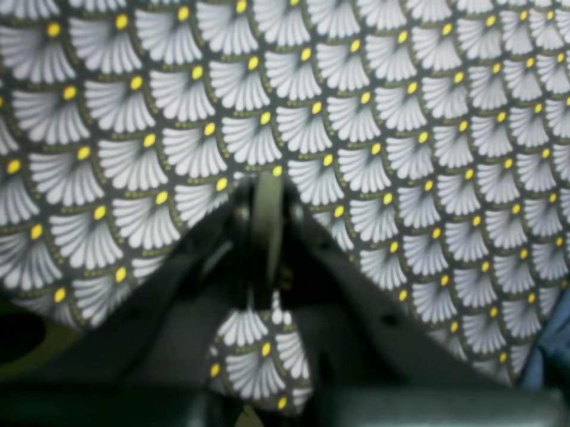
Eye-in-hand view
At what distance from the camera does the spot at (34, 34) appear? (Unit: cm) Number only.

13.1

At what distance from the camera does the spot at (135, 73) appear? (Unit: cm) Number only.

14.4

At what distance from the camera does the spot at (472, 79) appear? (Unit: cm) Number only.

19.6

